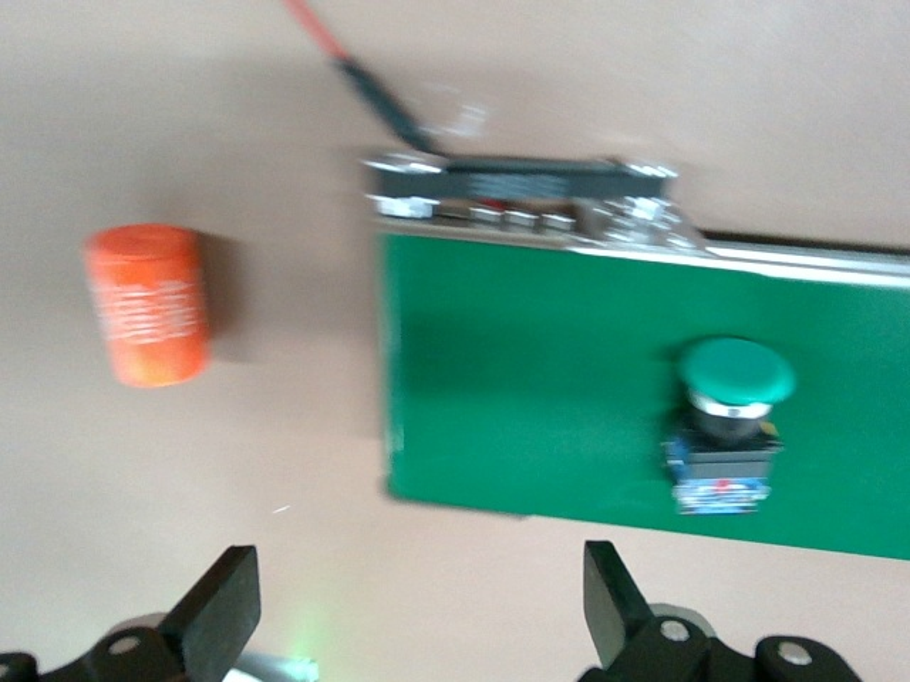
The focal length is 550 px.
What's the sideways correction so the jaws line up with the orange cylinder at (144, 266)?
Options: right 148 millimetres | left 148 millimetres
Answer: left 148 millimetres
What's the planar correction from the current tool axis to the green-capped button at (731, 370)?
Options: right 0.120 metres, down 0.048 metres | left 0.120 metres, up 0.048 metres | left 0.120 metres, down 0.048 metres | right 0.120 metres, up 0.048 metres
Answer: right 0.120 metres, up 0.048 metres
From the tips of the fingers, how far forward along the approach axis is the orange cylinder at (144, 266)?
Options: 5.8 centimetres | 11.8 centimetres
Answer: 11.8 centimetres
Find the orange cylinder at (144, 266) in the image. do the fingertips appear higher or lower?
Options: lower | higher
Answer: lower
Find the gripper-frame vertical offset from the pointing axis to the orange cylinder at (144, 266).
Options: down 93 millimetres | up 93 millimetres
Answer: up 93 millimetres
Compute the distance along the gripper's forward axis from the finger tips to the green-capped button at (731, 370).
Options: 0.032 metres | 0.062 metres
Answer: 0.062 metres
